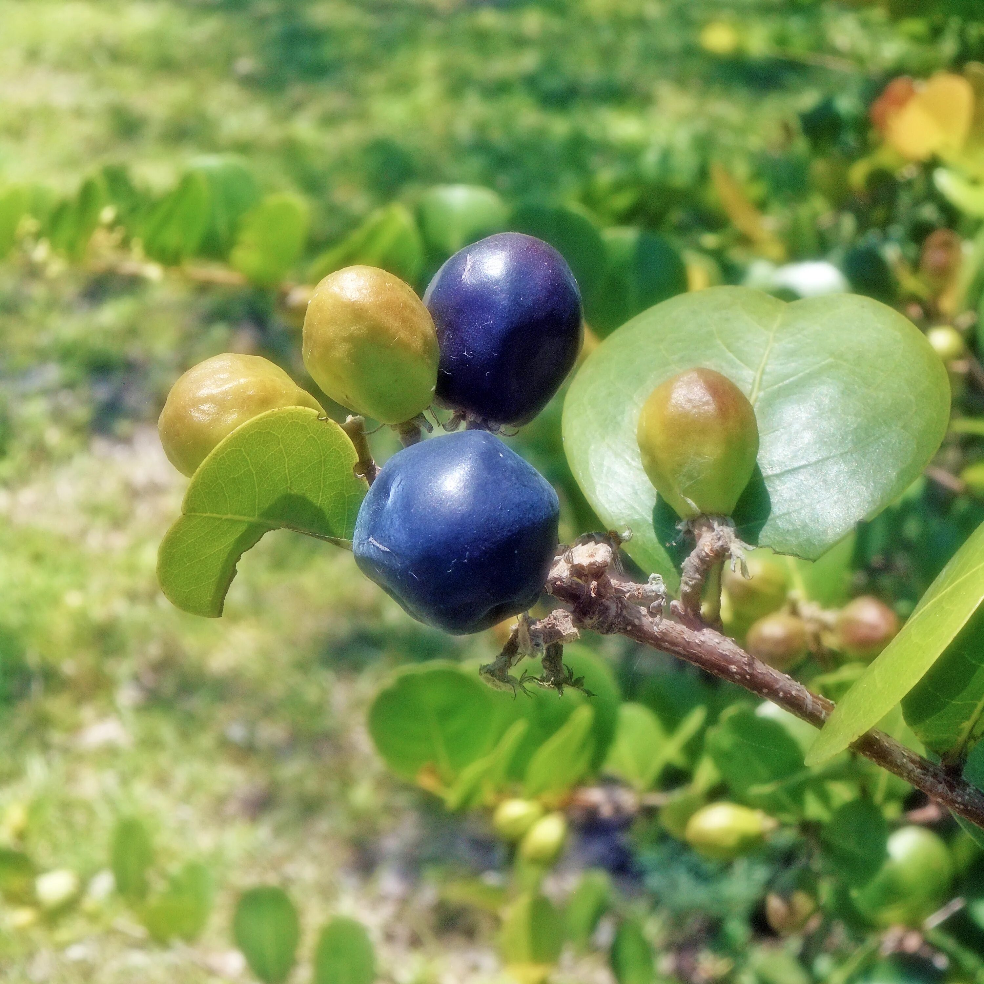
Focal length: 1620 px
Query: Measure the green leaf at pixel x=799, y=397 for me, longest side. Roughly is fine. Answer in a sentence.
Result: My estimate is 5 cm.
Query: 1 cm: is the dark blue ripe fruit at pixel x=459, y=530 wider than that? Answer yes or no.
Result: yes
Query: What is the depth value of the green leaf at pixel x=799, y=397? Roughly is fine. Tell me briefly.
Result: Approximately 21 cm.
